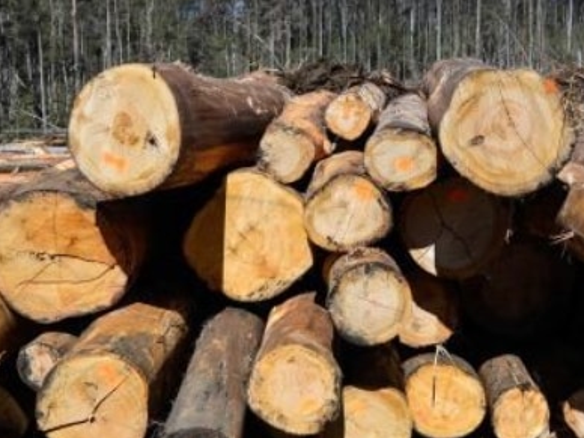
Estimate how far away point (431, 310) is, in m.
3.699
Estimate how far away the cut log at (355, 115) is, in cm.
411.3
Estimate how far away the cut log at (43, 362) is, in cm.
329.7
